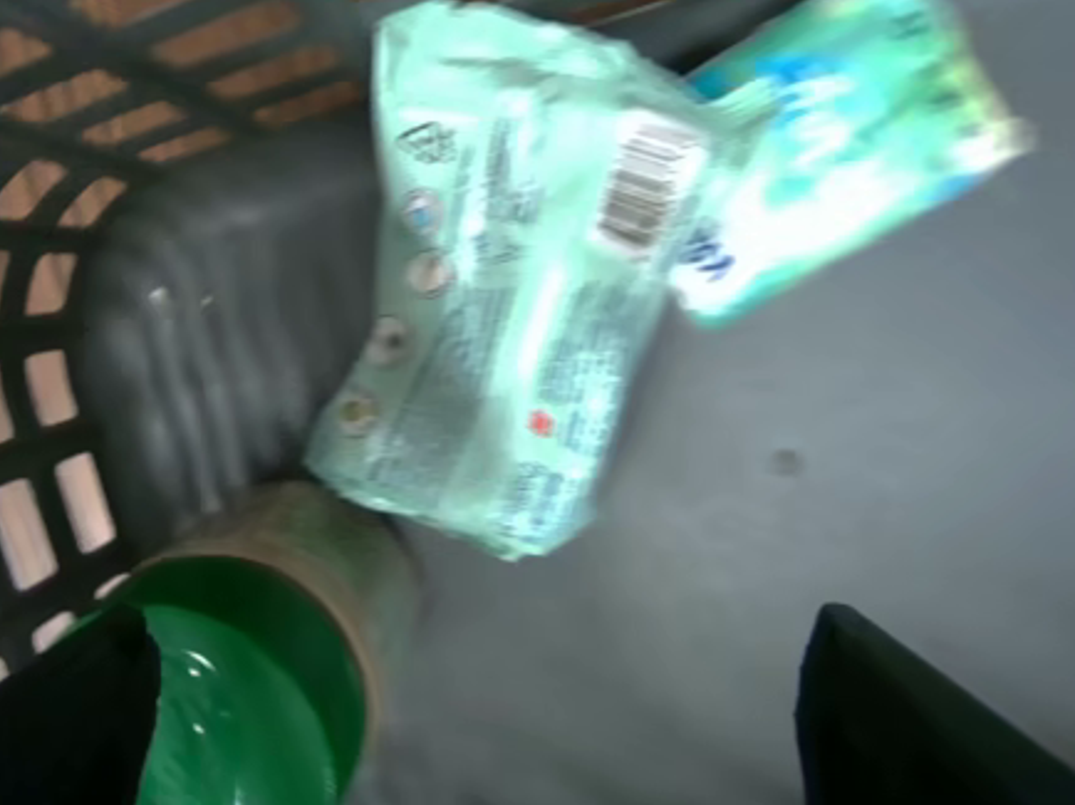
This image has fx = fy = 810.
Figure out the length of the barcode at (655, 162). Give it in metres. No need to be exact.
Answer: 0.03 metres
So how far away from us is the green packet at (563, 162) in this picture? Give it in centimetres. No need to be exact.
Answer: 16 centimetres
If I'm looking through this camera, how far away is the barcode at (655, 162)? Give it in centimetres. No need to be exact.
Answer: 16 centimetres
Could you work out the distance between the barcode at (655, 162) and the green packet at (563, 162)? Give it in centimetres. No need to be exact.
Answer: 2 centimetres
